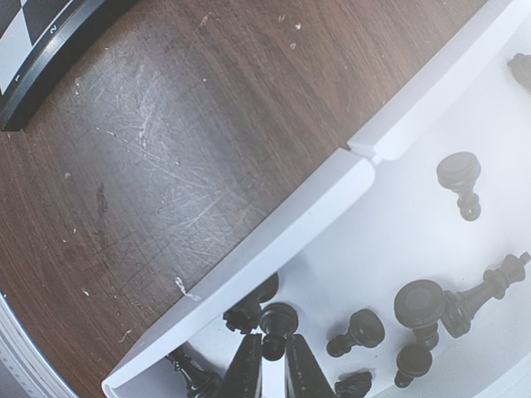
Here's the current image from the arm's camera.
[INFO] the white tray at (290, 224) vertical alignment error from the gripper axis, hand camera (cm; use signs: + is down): -6
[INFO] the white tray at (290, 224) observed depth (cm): 6
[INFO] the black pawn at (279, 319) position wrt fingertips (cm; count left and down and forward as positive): [0, 0, 1]
